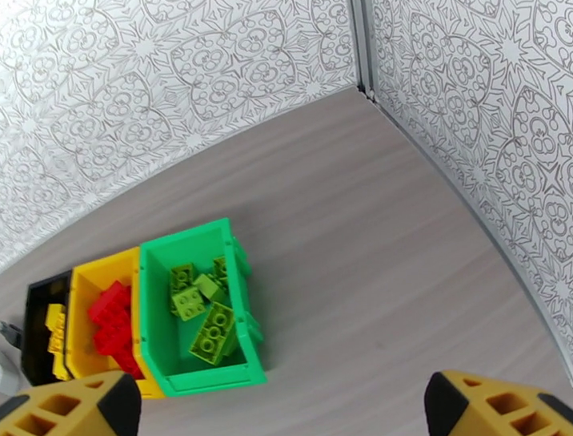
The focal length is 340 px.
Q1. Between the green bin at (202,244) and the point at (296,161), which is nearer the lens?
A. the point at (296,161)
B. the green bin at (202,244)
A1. B

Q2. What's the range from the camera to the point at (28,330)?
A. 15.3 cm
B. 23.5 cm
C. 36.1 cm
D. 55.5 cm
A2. C

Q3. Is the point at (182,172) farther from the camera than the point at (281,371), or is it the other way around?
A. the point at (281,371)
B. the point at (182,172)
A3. B

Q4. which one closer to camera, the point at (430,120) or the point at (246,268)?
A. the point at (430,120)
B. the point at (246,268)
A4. B

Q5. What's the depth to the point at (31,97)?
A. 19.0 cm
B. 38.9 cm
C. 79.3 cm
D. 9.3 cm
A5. B

